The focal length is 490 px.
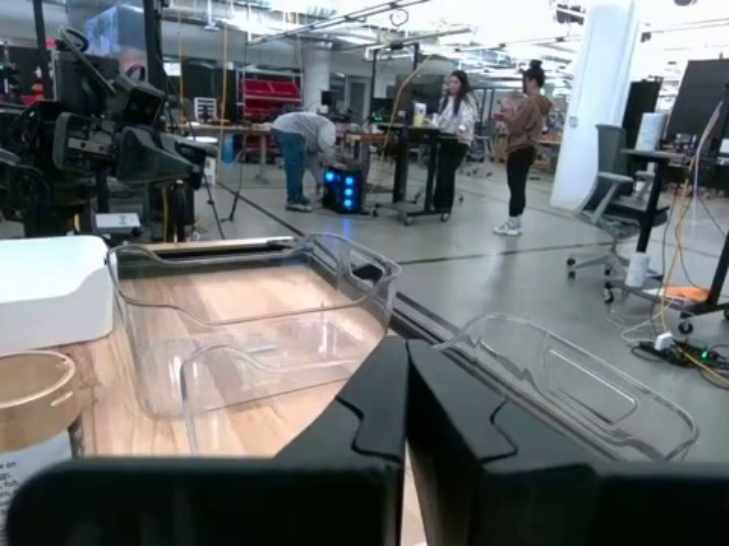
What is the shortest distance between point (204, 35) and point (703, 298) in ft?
16.014

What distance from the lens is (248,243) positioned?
87.1cm

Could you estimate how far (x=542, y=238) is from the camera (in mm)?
4998

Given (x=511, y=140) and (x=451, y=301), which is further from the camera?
(x=511, y=140)

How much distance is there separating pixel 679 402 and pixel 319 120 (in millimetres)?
3543

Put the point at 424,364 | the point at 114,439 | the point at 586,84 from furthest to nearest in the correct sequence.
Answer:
the point at 586,84 > the point at 114,439 > the point at 424,364

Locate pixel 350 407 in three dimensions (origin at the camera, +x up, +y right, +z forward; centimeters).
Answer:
(-2.0, -0.2, 7.2)

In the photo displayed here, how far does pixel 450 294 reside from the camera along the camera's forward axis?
345.3cm

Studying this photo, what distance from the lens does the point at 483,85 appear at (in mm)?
5575

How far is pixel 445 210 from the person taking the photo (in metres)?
5.055

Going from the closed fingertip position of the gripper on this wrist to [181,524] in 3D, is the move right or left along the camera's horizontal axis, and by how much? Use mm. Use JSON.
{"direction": "left", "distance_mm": 23}

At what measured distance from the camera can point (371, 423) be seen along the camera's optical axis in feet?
0.219

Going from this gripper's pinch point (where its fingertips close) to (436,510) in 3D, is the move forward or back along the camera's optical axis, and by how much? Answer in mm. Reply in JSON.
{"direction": "back", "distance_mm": 31}

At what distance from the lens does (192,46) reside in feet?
15.973

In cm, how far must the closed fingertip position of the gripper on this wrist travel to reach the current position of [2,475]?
23.1

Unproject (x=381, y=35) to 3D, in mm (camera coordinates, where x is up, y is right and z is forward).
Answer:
(2601, 191, 5391)

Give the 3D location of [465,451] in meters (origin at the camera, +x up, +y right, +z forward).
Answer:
(-0.023, 0.013, 0.063)

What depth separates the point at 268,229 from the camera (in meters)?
4.063

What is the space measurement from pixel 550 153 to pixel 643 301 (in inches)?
136.62

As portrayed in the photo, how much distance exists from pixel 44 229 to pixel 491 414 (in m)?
0.711

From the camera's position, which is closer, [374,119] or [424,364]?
[424,364]

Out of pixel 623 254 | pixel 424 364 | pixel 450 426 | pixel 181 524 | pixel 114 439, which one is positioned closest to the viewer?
pixel 181 524

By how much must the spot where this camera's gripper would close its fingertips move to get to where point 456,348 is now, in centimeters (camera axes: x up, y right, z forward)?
(-6.2, 8.9, 41.9)

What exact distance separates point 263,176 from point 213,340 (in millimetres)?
5415

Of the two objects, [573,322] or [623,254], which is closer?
[573,322]

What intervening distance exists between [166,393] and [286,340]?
15.2 cm

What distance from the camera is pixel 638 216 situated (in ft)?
10.998
